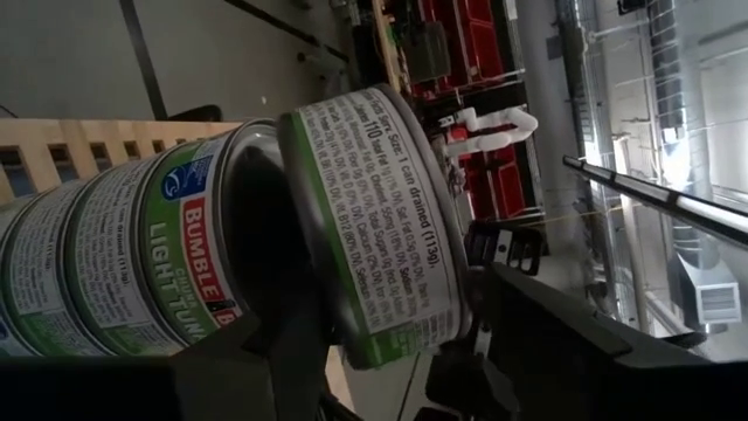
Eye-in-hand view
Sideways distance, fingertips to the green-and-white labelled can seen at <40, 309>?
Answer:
left 122 millimetres
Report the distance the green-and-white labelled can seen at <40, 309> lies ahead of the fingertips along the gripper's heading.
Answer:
9 millimetres
